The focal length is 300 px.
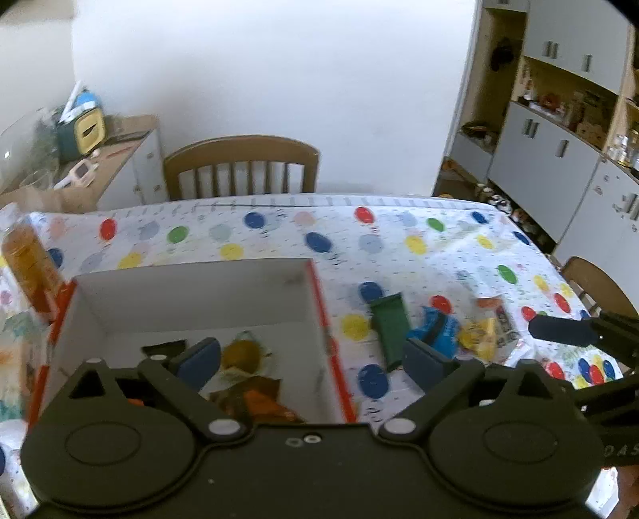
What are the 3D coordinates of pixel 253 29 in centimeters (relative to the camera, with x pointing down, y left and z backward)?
(-83.5, 20.8, -75.7)

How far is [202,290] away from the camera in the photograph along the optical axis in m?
0.304

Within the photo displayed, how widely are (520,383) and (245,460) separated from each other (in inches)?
3.05

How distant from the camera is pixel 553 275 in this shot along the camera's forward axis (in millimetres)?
490

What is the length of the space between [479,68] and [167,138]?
2.813 meters

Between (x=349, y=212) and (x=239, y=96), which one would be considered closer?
(x=349, y=212)

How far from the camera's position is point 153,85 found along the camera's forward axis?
31.91 inches

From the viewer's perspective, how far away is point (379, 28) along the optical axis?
81.0 cm

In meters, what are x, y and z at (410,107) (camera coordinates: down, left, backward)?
(-0.690, -0.403, -1.067)

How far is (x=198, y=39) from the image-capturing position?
736mm

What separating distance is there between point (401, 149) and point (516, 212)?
155.0 cm

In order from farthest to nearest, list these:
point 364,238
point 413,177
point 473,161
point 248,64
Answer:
point 473,161, point 413,177, point 248,64, point 364,238

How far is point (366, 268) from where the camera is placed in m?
0.453

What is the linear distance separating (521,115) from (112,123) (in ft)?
8.664

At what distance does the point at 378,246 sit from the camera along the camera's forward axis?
19.47 inches

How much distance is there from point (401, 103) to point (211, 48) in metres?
0.769

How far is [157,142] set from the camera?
36.27 inches

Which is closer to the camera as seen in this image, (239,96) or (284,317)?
(284,317)

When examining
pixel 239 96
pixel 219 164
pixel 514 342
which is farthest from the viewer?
pixel 239 96

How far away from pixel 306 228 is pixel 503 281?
1.214ft

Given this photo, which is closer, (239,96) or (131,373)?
(131,373)

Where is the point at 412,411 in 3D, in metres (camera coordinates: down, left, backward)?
(0.034, -0.024, -0.065)

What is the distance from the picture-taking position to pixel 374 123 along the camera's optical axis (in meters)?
1.103
